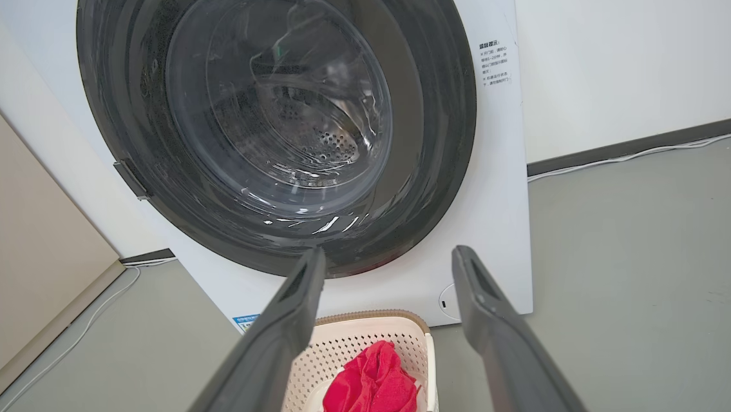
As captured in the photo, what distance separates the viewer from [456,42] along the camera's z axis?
1.069 feet

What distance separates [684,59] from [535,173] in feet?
1.614

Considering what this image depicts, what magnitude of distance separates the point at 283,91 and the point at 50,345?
1363 mm

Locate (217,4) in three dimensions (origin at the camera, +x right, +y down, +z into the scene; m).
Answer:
(-0.163, -0.221, 0.364)

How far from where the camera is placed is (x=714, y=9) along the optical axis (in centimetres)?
73.5

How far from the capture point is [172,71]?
1.394 feet

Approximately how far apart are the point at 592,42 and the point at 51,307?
1968 millimetres

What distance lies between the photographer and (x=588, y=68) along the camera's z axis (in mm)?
849

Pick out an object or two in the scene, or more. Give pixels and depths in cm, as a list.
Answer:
- beige cabinet (30, 249): 111.4 cm
- basket (351, 341): 52.8 cm

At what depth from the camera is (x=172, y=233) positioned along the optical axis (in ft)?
1.750

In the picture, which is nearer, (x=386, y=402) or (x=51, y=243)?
(x=386, y=402)

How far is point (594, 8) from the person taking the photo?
0.786 metres

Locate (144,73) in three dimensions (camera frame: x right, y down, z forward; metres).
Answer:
(-0.281, -0.168, 0.420)

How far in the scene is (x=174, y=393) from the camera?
703mm

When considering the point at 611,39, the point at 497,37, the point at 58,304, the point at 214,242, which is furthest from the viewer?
the point at 58,304

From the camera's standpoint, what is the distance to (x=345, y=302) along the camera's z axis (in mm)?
579

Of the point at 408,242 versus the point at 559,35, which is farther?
the point at 559,35

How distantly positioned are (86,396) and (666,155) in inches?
71.16
